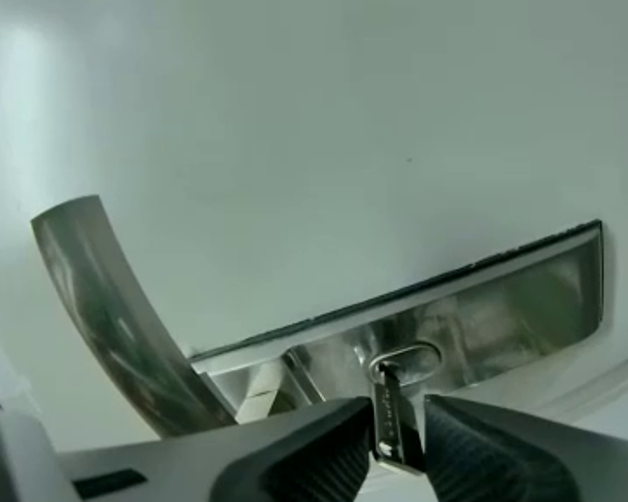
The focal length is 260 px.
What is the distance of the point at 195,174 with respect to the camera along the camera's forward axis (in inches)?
6.05

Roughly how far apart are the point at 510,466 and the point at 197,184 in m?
0.187

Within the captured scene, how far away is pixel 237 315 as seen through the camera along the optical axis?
6.67 inches

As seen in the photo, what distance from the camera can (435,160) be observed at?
12.3cm

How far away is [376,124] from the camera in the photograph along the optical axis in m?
0.126

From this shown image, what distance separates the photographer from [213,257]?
0.164m

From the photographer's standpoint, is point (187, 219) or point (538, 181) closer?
point (538, 181)

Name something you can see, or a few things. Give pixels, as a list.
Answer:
- silver key (392, 417)
- white door (357, 58)
- lever handle (113, 318)
- steel lock plate (522, 297)

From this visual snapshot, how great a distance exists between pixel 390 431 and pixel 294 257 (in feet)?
0.334

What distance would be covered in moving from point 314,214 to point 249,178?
0.041 m

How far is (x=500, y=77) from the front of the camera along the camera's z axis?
0.101m

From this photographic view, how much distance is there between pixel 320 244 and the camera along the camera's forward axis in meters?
0.147

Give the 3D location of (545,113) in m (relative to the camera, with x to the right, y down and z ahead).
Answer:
(0.118, -0.080, 0.098)

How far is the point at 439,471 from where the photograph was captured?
75 millimetres

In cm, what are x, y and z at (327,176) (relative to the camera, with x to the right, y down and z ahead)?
(0.6, -3.9, 13.8)

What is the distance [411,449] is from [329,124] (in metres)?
0.158
